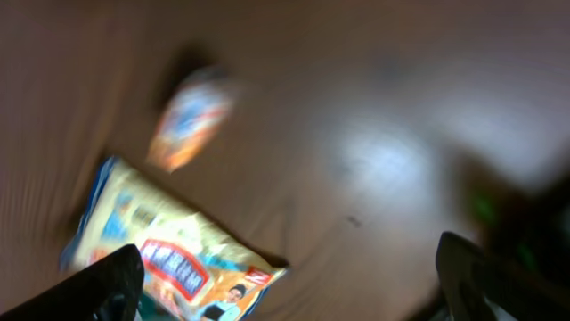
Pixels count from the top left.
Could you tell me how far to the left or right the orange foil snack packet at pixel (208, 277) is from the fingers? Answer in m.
0.079 m to the left.
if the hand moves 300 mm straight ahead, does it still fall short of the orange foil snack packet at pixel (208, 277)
No.
